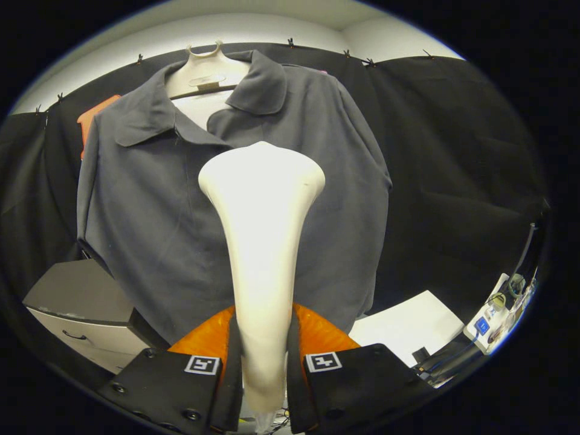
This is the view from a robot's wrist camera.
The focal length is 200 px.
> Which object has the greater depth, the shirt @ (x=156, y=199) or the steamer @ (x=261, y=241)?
the shirt
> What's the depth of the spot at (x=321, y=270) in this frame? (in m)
0.290 metres
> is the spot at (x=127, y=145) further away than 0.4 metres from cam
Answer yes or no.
no
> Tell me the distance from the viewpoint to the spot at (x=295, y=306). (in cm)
12.5 centimetres
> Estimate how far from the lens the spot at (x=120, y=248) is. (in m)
0.194 metres
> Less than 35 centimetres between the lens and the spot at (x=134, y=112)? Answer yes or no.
yes
